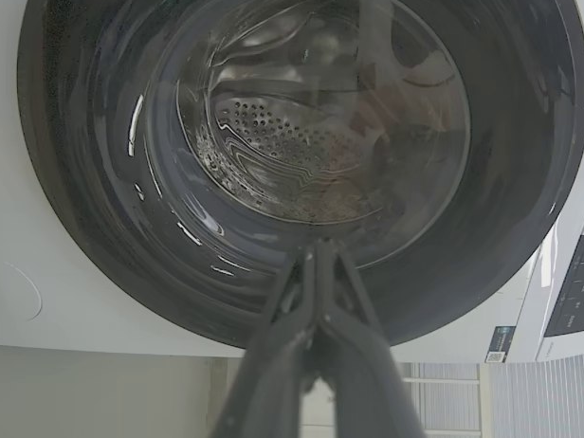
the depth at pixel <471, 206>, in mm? Maybe 447 millimeters.
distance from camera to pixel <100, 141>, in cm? 44.7 centimeters, roughly.
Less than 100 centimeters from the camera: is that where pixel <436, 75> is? yes
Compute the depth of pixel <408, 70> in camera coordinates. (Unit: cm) The depth is 43.0 centimeters.
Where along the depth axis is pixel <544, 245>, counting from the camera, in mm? 490 millimeters, roughly.
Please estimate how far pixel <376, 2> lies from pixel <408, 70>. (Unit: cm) Looks like 6.8 centimeters.
